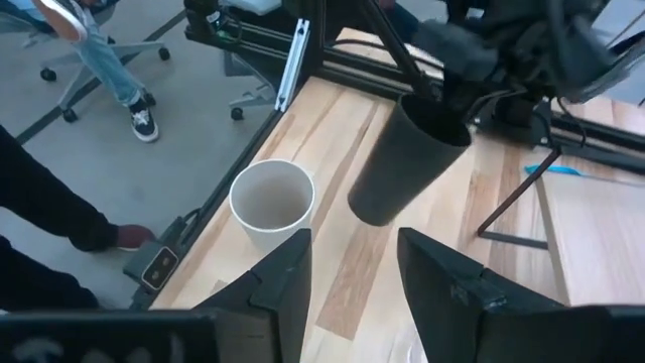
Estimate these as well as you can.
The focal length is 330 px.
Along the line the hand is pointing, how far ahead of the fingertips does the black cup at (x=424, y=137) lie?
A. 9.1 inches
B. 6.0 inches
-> B
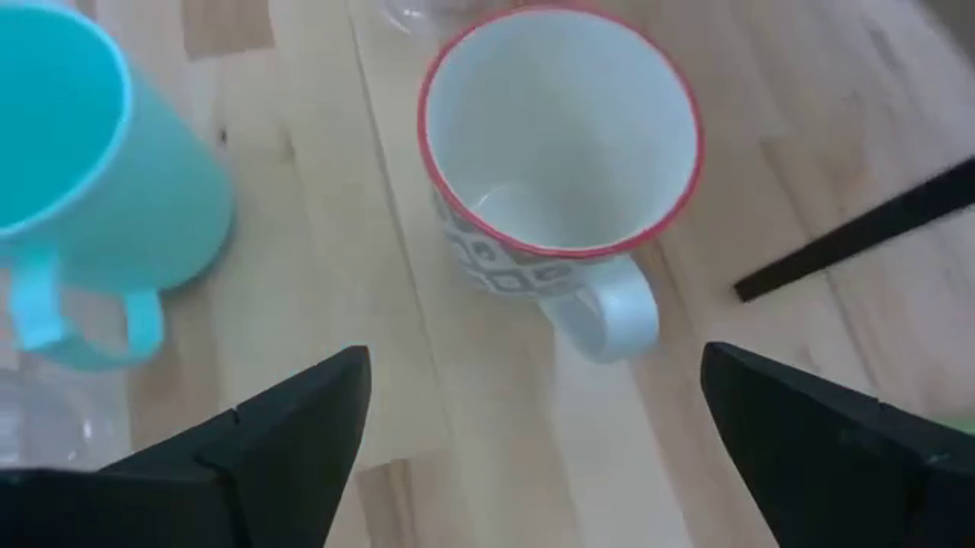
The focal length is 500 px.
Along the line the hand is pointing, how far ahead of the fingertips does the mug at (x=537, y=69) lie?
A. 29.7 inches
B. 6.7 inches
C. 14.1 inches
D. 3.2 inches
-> D
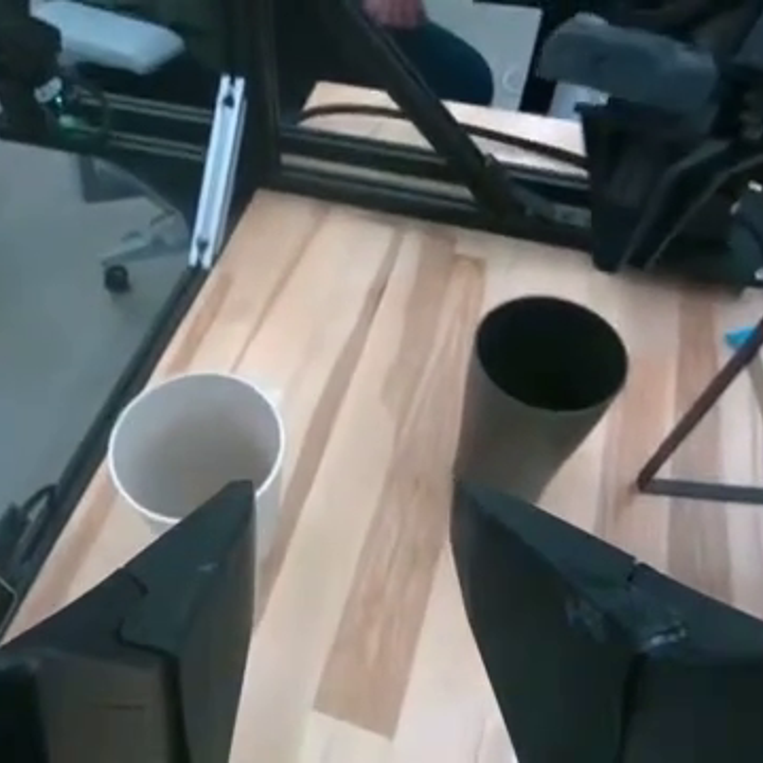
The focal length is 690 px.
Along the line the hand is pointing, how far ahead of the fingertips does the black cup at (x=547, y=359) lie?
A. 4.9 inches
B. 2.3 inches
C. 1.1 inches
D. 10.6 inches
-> D
